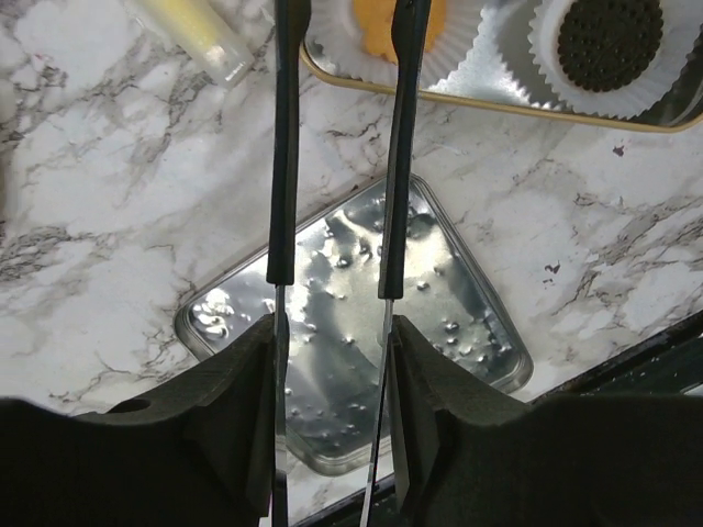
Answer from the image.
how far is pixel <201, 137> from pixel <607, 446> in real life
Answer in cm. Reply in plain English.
The real-world distance between pixel <607, 446> and pixel <201, 137> is approximately 24.4 centimeters.

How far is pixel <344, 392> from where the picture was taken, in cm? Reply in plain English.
From the viewpoint of this photo, pixel <344, 392> is 31.4 centimeters away.

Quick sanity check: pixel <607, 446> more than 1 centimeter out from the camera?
yes

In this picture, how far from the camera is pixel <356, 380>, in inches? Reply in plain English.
The distance from the camera to pixel <356, 380> is 12.2 inches.

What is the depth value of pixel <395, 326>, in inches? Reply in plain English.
Relative to the camera, pixel <395, 326> sits at a depth of 5.0 inches.

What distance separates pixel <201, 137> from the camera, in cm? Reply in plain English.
From the lens, pixel <201, 137> is about 23.6 centimeters away.

